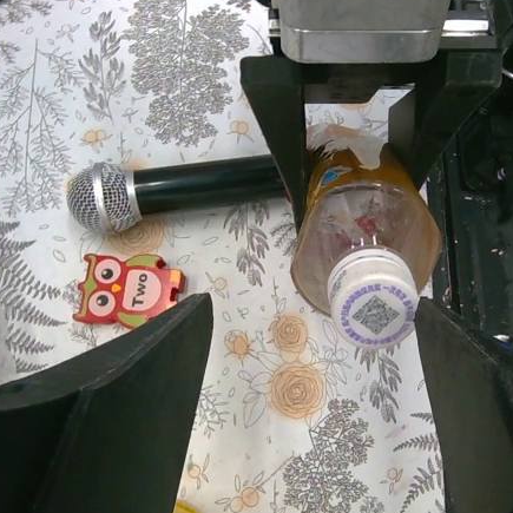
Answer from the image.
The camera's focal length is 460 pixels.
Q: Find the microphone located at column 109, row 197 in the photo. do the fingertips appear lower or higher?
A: Lower
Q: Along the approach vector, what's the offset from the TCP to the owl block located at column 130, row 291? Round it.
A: ~0.10 metres
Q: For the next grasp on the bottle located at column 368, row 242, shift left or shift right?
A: Right
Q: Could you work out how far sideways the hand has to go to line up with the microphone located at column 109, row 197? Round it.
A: Left by 0.14 metres
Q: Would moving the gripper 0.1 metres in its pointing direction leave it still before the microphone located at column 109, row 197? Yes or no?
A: Yes
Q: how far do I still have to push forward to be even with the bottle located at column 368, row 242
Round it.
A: ~0.03 metres
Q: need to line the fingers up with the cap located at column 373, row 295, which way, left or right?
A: Right
